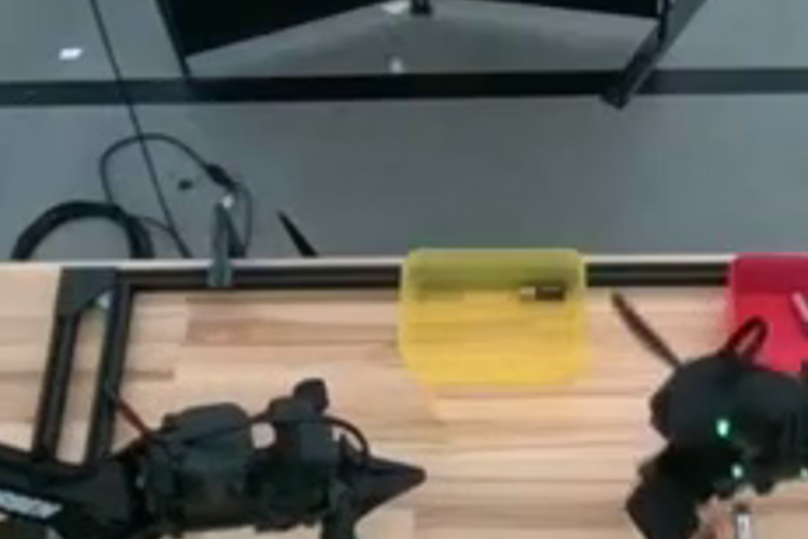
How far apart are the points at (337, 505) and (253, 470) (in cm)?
7.3
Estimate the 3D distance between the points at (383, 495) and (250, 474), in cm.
11.5
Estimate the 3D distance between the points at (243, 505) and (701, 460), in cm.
37.3
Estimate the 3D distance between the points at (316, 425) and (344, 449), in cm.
6.3
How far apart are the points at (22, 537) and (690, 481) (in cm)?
54.4
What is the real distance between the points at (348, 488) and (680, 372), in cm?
28.7
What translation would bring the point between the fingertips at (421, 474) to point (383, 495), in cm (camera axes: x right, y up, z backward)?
-3.1, -1.7, 1.7
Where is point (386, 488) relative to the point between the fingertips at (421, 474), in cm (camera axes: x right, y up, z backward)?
-2.7, -1.1, 2.7
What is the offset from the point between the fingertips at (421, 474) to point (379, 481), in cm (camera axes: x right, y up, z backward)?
-3.3, -0.5, 2.8
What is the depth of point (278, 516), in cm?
91.0
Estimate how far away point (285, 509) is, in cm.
90.7
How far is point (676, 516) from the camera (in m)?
0.880
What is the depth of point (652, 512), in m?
0.870
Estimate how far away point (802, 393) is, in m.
0.804
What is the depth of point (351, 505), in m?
0.912
